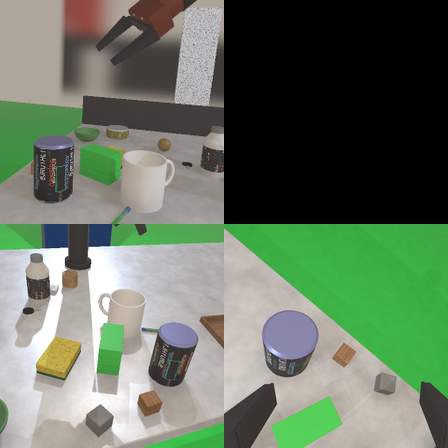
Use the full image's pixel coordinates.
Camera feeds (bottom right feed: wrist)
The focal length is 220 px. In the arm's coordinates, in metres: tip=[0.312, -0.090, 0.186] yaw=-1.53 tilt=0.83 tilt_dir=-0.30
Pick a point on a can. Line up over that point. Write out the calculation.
Can: at (289, 342)
Where the gripper would land if lowered straight down: (305, 419)
Offset right in the picture ≈ -0.036 m
Offset up in the picture ≈ 0.092 m
Picture right, in the arm's axes = (cos(yaw), sin(yaw)) = (cos(-1.53), sin(-1.53)) = (0.041, -0.999)
Picture up, in the arm's axes = (-sin(yaw), cos(yaw)) = (0.999, 0.041)
Move = offset right · picture right + offset up · picture up = -0.036 · (0.041, -0.999) + 0.092 · (0.999, 0.041) = (0.090, 0.040) m
Target = tip + move = (0.312, -0.090) + (0.090, 0.040) = (0.402, -0.050) m
Distance to move = √(0.090² + 0.040²) = 0.098 m
Lined up already (within 0.02 m)? 0.098 ≥ 0.02, so no
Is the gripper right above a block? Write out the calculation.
Block: at (307, 425)
Where the gripper would land if lowered straight down: (305, 419)
Offset right in the picture ≈ 0.003 m
Offset up in the picture ≈ -0.008 m
Picture right, in the arm's axes = (cos(yaw), sin(yaw)) = (cos(-1.53), sin(-1.53)) = (0.041, -0.999)
Picture up, in the arm's axes = (-sin(yaw), cos(yaw)) = (0.999, 0.041)
Move = offset right · picture right + offset up · picture up = 0.003 · (0.041, -0.999) + (-0.008) · (0.999, 0.041) = (-0.008, -0.003) m
Target = tip + move = (0.312, -0.090) + (-0.008, -0.003) = (0.304, -0.093) m
Distance to move = √((-0.008)² + (-0.003)²) = 0.009 m
Lined up (within 0.02 m)? 0.009 < 0.02, so yes
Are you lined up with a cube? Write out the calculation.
Cube: at (344, 355)
Where the gripper would land if lowered straight down: (305, 419)
Offset right in the picture ≈ 0.061 m
Offset up in the picture ≈ 0.113 m
Picture right, in the arm's axes = (cos(yaw), sin(yaw)) = (cos(-1.53), sin(-1.53)) = (0.041, -0.999)
Picture up, in the arm's axes = (-sin(yaw), cos(yaw)) = (0.999, 0.041)
Move = offset right · picture right + offset up · picture up = 0.061 · (0.041, -0.999) + 0.113 · (0.999, 0.041) = (0.115, -0.056) m
Target = tip + move = (0.312, -0.090) + (0.115, -0.056) = (0.427, -0.146) m
Distance to move = √(0.115² + (-0.056)²) = 0.128 m
Lined up (within 0.02 m)? 0.128 ≥ 0.02, so no
